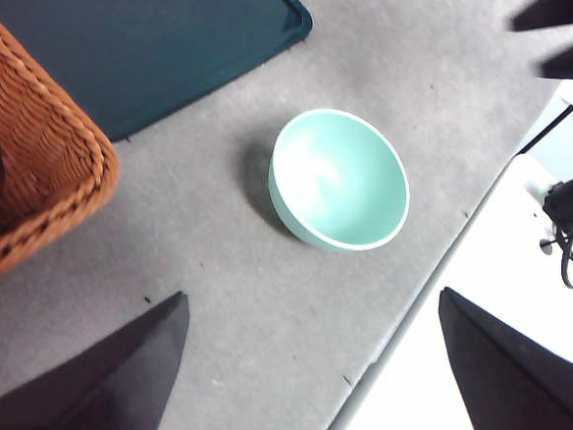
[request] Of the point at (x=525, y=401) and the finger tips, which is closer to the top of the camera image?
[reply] The finger tips
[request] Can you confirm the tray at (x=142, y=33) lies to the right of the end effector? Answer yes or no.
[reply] No
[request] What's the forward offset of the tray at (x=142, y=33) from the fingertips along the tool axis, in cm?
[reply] 29.8 cm
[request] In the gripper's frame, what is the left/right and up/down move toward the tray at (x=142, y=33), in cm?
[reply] Left: 14.7 cm, then up: 6.6 cm
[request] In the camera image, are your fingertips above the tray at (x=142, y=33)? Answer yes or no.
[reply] No
